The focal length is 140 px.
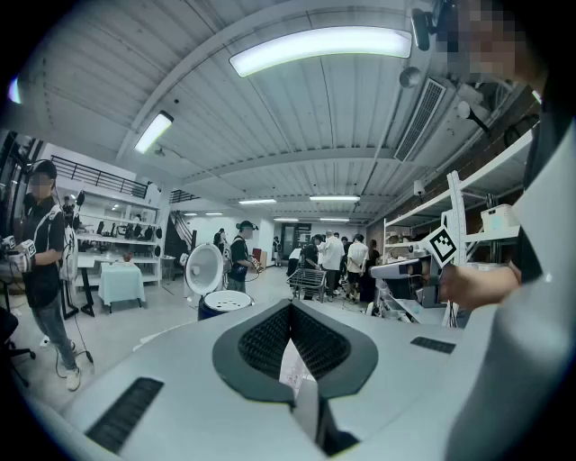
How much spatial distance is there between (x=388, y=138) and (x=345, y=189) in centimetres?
206.9

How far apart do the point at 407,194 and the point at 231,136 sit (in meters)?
3.954

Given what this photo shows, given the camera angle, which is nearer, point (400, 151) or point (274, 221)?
point (400, 151)

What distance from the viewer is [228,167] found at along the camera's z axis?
8.902 ft

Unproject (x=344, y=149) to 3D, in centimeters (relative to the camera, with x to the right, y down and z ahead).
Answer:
(95.1, -141.2, 196.9)

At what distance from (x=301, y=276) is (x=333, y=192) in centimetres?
290.1

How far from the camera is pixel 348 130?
5.200ft

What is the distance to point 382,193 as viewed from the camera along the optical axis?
341.9 centimetres

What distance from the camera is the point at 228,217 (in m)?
4.506

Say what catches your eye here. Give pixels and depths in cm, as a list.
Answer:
- cooker (225, 303): 61.6 cm

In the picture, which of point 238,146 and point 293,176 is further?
point 293,176

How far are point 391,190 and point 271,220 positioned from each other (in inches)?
150.46

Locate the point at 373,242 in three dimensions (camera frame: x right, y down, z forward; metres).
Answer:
(2.271, 0.237, 3.226)

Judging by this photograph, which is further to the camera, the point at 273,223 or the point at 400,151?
the point at 273,223

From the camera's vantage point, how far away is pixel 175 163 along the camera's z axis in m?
2.423

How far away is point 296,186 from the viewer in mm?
3733

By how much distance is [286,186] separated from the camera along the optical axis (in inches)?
148.15

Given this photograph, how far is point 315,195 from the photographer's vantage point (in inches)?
135.44
